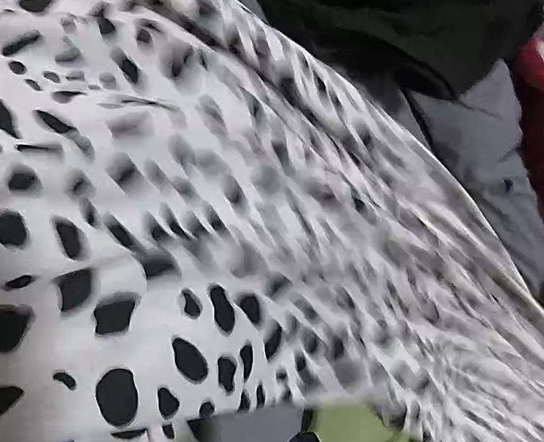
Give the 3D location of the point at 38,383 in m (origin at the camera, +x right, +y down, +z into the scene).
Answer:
(-0.052, 0.036, 0.086)

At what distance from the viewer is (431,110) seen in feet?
1.308

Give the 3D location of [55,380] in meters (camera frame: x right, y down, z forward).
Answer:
(-0.049, 0.035, 0.089)

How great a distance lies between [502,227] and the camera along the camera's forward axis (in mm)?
446

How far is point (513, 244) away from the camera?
1.479 ft

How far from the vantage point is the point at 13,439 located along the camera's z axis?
0.267 ft

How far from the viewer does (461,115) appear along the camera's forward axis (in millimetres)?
397

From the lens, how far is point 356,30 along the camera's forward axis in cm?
26.8

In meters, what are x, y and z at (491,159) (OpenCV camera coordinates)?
(0.224, -0.072, 0.419)

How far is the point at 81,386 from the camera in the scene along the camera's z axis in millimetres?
92

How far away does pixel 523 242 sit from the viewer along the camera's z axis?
0.451m

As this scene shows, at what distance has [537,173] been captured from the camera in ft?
1.469
